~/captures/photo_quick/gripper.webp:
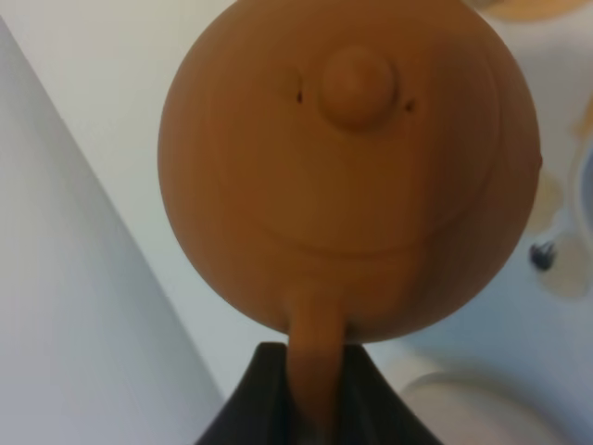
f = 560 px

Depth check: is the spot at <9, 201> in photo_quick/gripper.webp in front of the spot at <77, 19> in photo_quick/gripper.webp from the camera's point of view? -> no
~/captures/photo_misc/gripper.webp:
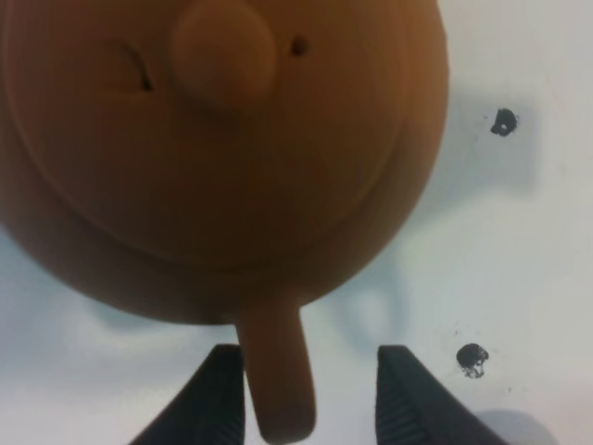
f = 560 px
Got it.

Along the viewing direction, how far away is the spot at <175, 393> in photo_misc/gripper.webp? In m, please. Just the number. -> 0.151
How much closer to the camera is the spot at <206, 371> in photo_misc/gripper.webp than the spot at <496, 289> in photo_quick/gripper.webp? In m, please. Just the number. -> 0.124
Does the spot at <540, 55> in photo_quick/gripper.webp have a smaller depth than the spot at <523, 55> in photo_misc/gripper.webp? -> no
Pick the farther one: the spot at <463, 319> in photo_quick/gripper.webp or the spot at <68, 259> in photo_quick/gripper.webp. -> spot at <68, 259> in photo_quick/gripper.webp
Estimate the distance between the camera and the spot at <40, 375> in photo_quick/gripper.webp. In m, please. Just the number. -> 0.417
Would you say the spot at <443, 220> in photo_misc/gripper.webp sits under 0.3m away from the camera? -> yes
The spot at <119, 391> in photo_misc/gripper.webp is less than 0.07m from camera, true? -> no
